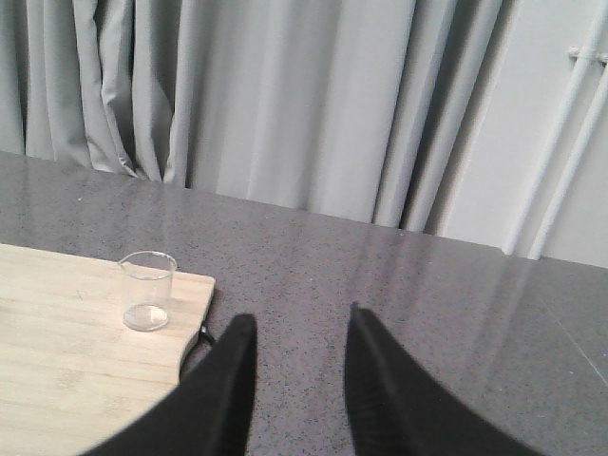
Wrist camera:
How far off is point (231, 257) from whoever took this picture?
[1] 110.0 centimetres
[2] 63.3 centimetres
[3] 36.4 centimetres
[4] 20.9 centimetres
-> [2]
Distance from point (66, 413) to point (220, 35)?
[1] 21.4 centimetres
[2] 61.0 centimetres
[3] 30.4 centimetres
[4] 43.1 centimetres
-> [2]
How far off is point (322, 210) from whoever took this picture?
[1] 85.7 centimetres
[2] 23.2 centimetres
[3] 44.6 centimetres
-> [1]
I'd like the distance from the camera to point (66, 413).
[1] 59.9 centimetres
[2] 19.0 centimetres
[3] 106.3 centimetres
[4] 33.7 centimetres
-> [4]
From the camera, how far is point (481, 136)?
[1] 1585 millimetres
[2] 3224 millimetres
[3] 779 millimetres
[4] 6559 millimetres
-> [3]
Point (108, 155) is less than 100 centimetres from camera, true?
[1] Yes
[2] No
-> [1]
